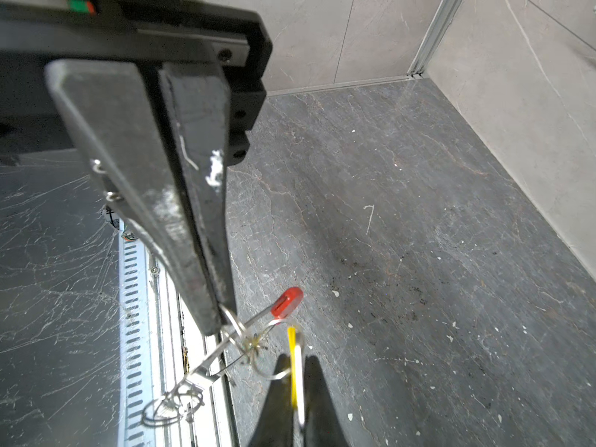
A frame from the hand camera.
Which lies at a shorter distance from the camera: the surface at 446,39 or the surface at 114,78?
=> the surface at 114,78
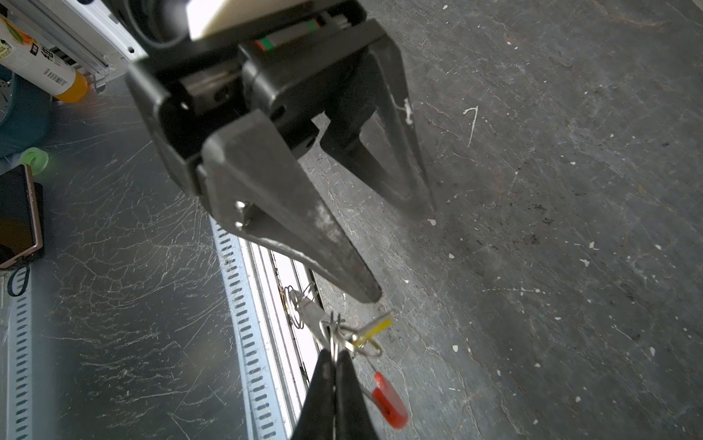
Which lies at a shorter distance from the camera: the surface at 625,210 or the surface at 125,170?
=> the surface at 625,210
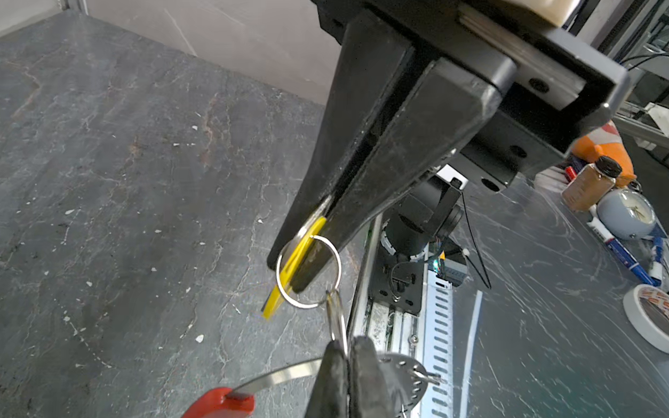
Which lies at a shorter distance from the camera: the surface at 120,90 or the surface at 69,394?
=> the surface at 69,394
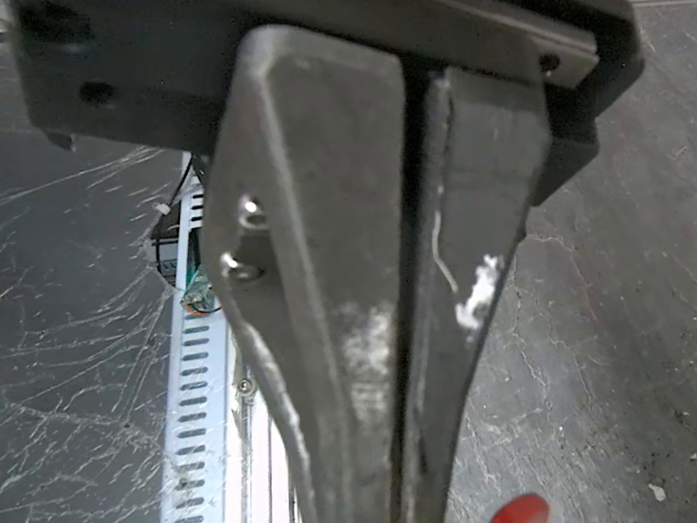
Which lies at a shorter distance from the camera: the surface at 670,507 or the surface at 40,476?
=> the surface at 670,507
